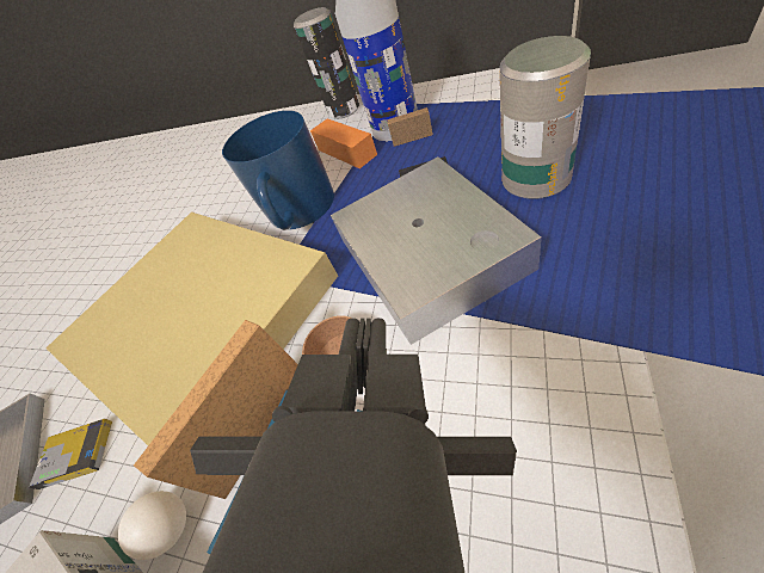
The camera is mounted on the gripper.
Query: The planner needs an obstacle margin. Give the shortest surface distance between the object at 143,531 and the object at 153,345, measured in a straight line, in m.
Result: 0.018m
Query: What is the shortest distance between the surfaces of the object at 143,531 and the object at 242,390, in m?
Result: 0.015m
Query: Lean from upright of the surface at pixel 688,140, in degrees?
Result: 90°
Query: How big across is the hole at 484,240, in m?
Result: 0.023m
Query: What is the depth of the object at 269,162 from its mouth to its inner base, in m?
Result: 0.089m
